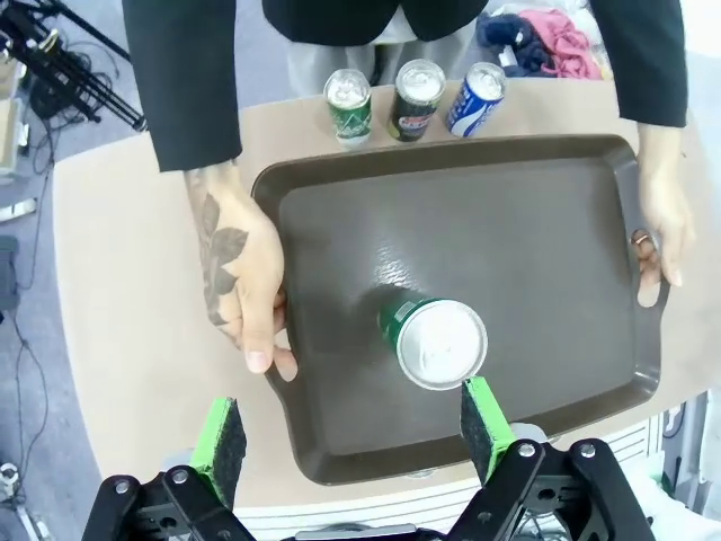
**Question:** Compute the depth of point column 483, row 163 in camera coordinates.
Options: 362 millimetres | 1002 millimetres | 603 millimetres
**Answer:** 362 millimetres

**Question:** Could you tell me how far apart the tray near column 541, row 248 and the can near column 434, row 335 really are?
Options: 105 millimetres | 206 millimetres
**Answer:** 206 millimetres

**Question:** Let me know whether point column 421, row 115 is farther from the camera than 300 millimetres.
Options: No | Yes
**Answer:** Yes

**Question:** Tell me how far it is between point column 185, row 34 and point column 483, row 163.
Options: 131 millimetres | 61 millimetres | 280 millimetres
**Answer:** 280 millimetres

